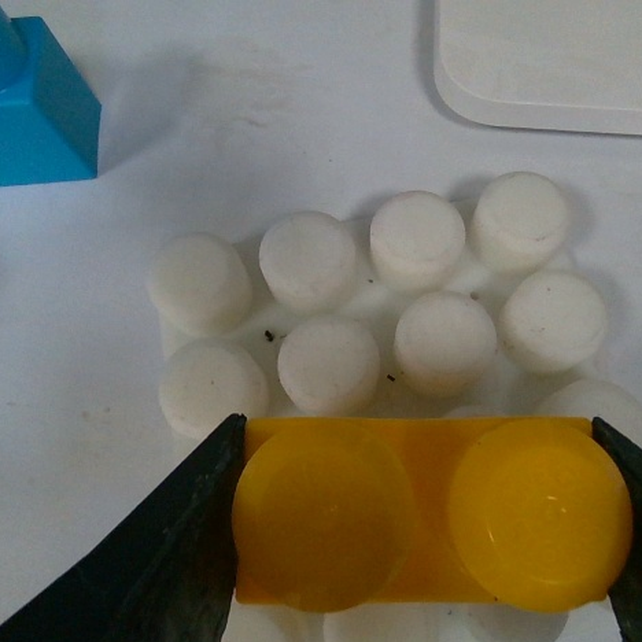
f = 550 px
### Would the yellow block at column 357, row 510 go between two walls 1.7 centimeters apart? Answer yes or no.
No

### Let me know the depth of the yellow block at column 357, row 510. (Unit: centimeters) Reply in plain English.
Seen from the camera, the yellow block at column 357, row 510 lies at a depth of 7.4 centimeters.

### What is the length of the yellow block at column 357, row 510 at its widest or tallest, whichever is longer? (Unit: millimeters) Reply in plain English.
A ruler laid along the yellow block at column 357, row 510 would read about 55 millimeters.

